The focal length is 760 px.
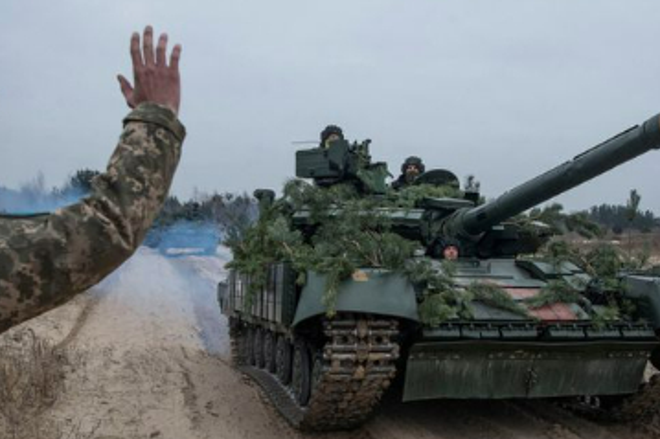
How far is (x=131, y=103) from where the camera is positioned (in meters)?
1.92

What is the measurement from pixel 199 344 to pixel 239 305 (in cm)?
290

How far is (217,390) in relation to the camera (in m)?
8.42

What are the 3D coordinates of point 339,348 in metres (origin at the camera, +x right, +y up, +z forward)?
(0.07, -0.95, 5.52)

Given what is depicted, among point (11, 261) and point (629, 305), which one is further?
point (629, 305)

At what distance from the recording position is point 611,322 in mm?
6183

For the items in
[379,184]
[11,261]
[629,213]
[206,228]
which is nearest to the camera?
[11,261]

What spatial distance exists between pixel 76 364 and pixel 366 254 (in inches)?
183

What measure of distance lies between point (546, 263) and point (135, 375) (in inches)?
187

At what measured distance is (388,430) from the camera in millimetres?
6577

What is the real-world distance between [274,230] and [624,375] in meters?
3.35

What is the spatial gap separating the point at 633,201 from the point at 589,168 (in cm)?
86

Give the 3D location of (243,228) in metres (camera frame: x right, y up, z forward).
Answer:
(-0.91, -0.11, 8.17)

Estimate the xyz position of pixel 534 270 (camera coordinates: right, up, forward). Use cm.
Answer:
(196, -50, 721)

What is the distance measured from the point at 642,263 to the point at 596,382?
1718mm

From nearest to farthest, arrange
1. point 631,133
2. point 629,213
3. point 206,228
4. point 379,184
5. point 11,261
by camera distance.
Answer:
point 11,261, point 631,133, point 629,213, point 379,184, point 206,228

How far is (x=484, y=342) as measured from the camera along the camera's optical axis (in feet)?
19.2

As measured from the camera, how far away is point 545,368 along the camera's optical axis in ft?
20.0

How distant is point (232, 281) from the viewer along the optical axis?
10.3 meters

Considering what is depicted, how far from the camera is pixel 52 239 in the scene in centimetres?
163

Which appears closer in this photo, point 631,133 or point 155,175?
point 155,175

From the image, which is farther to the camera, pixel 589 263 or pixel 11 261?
pixel 589 263

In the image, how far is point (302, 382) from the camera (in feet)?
22.5
